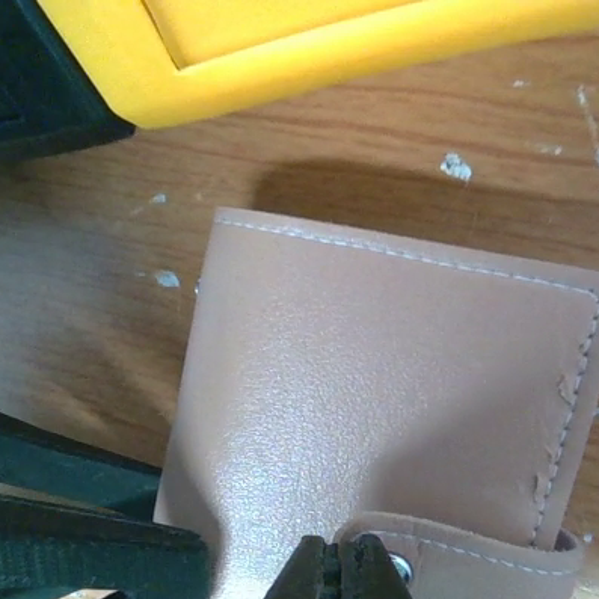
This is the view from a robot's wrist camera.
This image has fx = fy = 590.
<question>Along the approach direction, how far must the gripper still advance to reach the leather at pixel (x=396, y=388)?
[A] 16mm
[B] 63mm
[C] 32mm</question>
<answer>A</answer>
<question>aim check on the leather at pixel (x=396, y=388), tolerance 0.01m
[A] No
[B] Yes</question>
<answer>A</answer>
